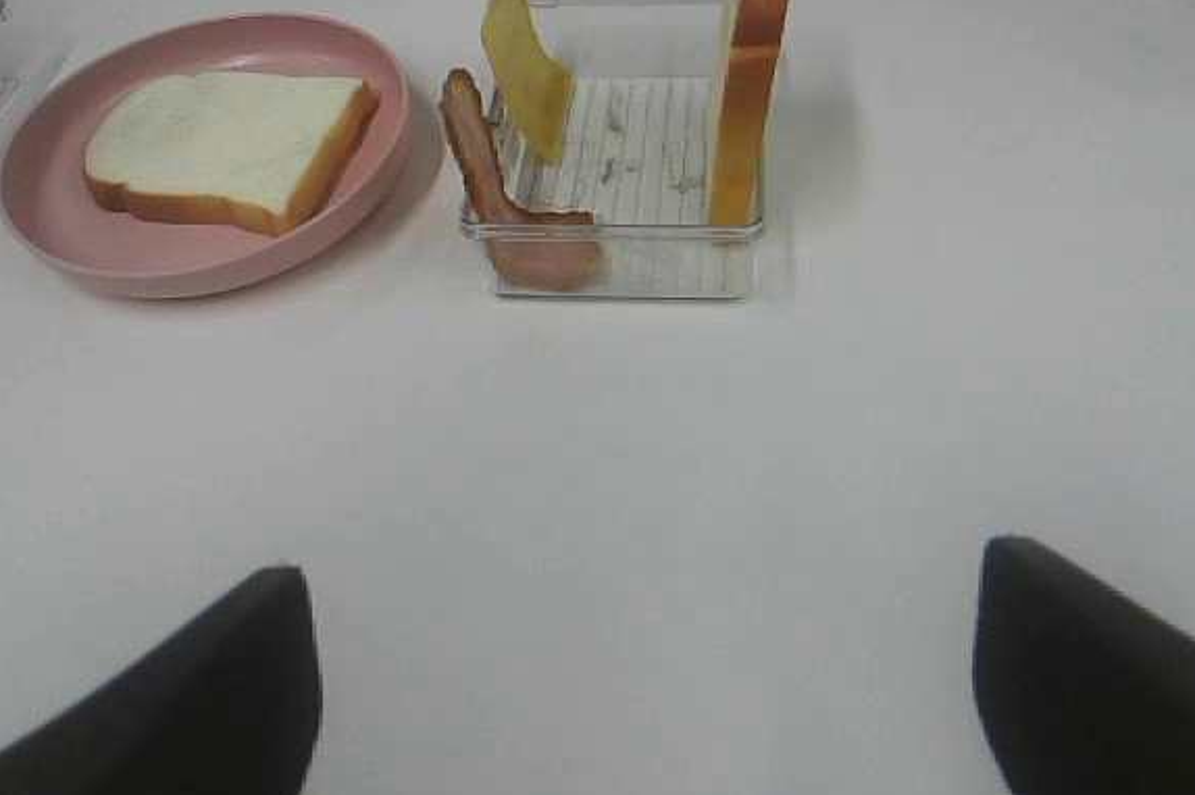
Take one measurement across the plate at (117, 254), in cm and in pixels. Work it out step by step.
Real size ≈ 20.0 cm
Edge pixels: (9, 223), (406, 91)
Size in pixels = √((406 − 9)² + (223 − 91)²) = 418 px
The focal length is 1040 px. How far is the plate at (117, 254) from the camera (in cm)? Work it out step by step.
Distance = focal length × real size / size in pixels = 1040 × 20.0 / 418 = 49.8 cm
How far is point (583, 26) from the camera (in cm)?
57.2
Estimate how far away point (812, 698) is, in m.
0.353
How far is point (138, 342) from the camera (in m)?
0.481
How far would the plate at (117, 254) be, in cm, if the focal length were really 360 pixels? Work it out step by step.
Distance = focal length × real size / size in pixels = 360 × 20.0 / 418 = 17.2 cm
